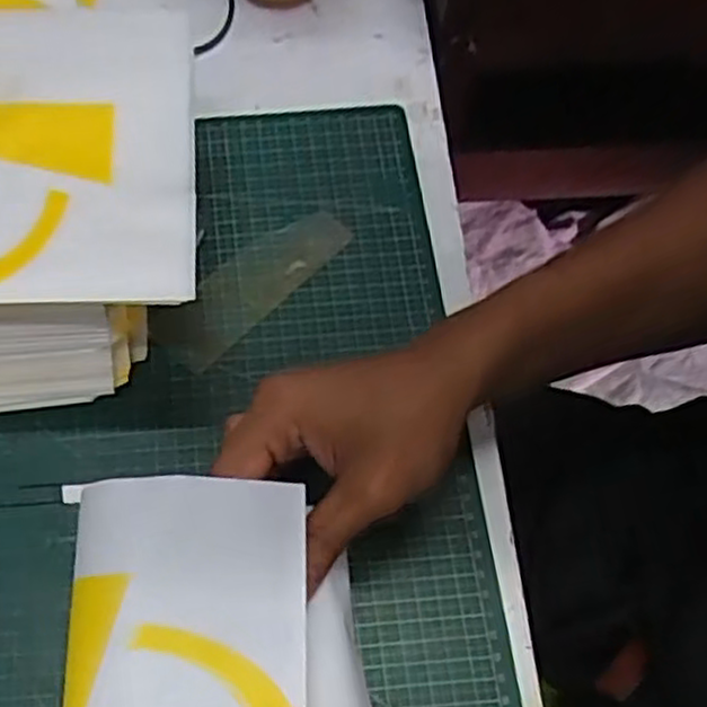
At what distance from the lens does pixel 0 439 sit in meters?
0.391

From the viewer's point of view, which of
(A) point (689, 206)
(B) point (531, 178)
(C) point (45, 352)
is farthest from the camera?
(B) point (531, 178)

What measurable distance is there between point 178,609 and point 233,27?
0.405m

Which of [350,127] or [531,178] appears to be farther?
[531,178]

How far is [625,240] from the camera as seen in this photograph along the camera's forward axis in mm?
411

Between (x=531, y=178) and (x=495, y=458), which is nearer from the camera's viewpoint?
(x=495, y=458)

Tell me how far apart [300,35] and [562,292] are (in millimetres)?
283

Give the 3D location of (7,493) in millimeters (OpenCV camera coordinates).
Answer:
(-172, 70, 376)

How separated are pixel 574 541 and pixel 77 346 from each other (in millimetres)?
323

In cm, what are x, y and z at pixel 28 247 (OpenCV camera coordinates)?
(-14.0, -4.3, 34.7)

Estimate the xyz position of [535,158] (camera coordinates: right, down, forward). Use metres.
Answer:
(0.208, -0.214, 1.058)

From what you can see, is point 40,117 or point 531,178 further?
point 531,178

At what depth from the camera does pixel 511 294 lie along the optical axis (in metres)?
0.380

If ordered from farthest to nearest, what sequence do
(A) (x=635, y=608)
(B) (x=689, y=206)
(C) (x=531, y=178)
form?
1. (C) (x=531, y=178)
2. (A) (x=635, y=608)
3. (B) (x=689, y=206)

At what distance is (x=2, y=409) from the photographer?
0.396m

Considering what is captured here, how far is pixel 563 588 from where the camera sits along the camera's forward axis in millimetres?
498

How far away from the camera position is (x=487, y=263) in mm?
1259

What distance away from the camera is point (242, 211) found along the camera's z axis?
18.96 inches

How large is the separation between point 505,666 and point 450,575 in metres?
0.049

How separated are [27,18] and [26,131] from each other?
0.073 metres

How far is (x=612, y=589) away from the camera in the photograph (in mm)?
488

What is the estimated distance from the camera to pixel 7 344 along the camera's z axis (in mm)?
381

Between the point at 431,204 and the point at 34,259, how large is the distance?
0.240 m
